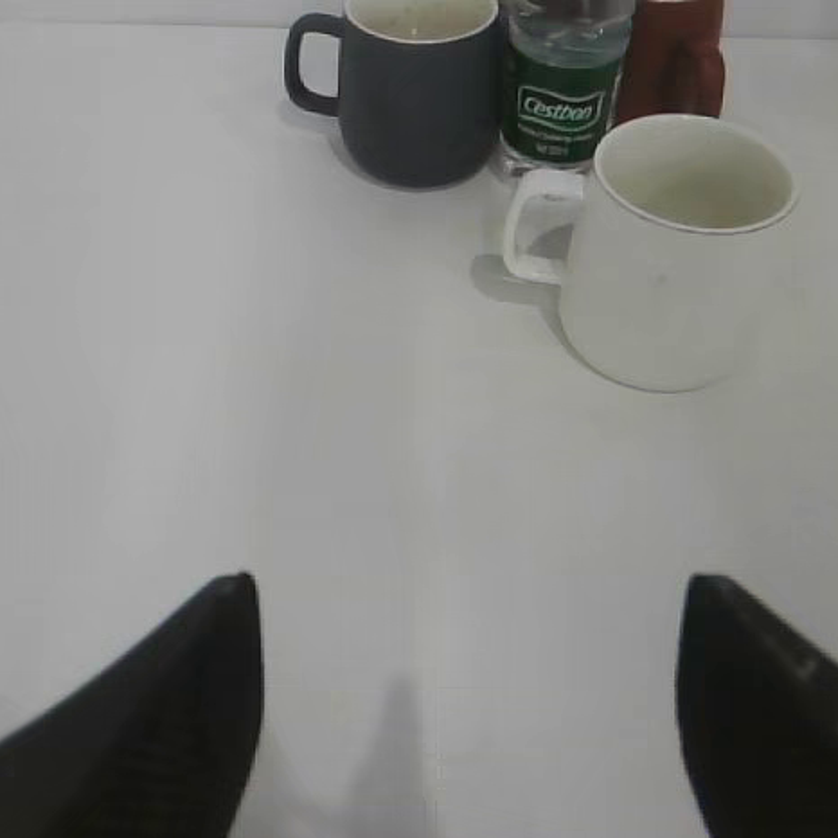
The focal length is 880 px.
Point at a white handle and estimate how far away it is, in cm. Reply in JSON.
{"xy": [540, 184], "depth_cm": 38.0}
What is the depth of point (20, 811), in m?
0.067
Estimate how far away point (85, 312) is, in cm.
41.3
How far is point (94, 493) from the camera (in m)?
0.347
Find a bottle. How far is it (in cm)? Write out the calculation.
Location: (567, 44)
Opposite edges: (504, 86), (615, 89)
Size in pixels = √((615 - 504)² + (89 - 86)²) = 111 px
Physical size ≈ 5.6 cm
Distance from the camera = focal length × physical size / size in pixels = 880 × 5.6 / 111 = 44.4 cm
